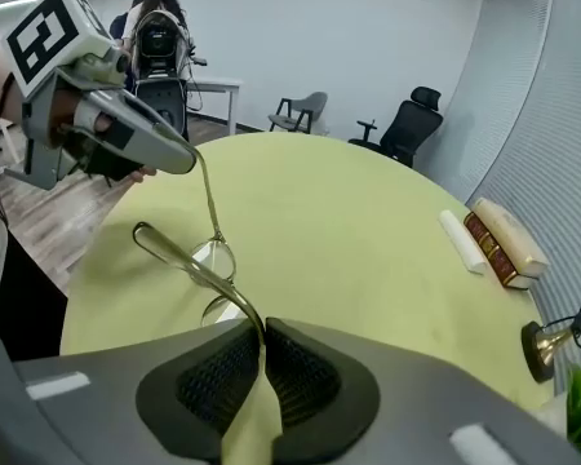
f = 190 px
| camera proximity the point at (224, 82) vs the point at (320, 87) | the point at (224, 82) |
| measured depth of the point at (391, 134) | 183 cm |
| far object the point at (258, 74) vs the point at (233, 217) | the point at (258, 74) |
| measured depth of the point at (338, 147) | 62 cm |
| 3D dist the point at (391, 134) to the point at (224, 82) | 172 cm |
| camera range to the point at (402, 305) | 23 cm |
